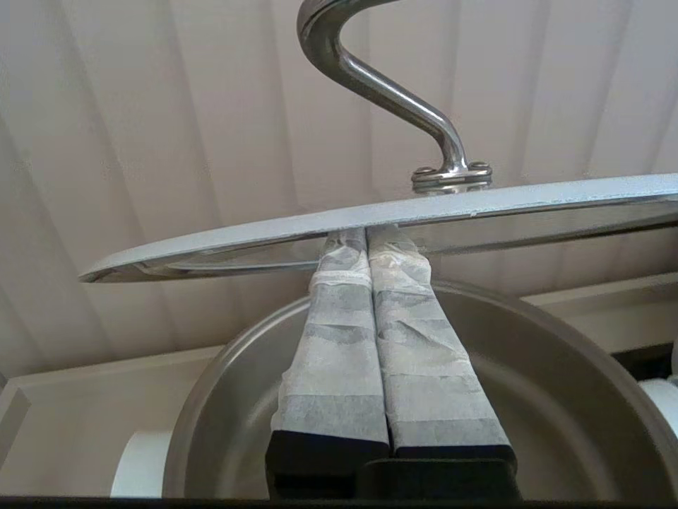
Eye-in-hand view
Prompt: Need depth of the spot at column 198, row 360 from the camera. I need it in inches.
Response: Roughly 19.1 in.

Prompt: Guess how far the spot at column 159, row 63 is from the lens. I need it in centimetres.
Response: I'd estimate 35.2 cm.

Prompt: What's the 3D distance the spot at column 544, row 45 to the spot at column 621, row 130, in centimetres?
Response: 12.9 cm or so.

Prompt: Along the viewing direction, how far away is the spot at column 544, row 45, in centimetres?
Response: Somewhere near 39.7 cm.

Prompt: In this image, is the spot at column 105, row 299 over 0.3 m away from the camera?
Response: Yes

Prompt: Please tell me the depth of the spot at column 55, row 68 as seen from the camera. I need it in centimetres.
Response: Close to 34.1 cm.

